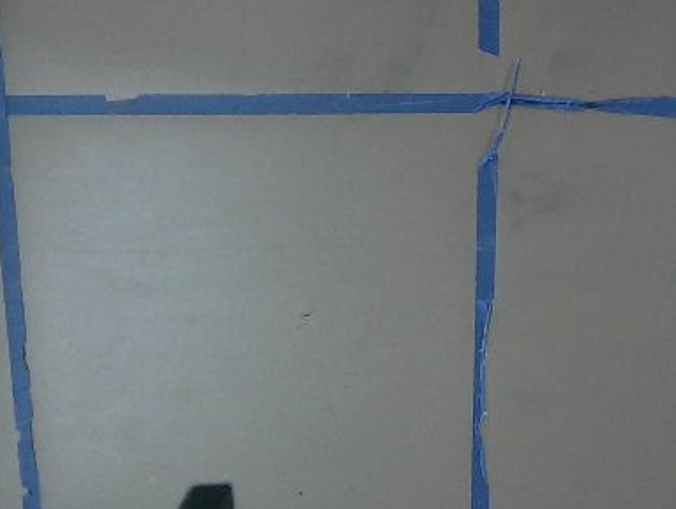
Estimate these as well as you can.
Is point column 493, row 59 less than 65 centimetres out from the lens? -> Yes.
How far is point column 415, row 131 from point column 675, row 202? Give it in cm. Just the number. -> 13.5
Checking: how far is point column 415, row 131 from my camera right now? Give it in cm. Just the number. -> 40.1
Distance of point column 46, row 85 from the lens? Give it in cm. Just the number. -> 41.3
